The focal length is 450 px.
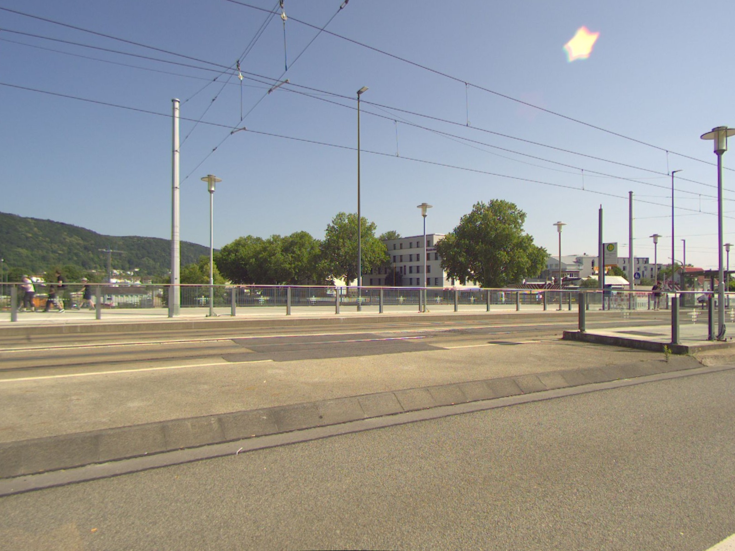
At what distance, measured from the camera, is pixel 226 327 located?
38.3 feet

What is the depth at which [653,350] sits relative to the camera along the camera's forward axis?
906cm

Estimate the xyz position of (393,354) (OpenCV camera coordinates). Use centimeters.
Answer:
(44, 132, 787)

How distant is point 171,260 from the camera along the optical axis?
20.6m

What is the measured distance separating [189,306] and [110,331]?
14192 millimetres

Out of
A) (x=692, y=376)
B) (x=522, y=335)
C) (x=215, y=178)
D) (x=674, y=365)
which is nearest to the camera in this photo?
(x=692, y=376)

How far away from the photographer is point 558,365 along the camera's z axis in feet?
23.2

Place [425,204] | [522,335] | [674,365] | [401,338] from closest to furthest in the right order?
[674,365]
[401,338]
[522,335]
[425,204]

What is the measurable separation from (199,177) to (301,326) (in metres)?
6.34

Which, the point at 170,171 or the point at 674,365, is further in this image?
the point at 170,171

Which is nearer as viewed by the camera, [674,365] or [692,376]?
[692,376]

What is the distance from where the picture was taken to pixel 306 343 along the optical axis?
348 inches

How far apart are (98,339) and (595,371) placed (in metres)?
8.97

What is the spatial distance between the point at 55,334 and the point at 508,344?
982 cm

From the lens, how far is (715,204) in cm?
1030

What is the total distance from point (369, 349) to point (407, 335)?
239 cm

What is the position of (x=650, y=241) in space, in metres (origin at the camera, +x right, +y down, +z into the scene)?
(17.63, -2.04, 28.94)

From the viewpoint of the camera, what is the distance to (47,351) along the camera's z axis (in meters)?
7.37

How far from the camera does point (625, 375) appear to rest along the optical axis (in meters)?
7.32

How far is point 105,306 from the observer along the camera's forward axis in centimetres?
2207

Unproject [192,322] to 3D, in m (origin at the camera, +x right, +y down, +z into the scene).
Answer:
(-4.78, 1.22, 12.17)

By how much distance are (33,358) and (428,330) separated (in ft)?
27.8

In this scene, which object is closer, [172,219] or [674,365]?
[674,365]
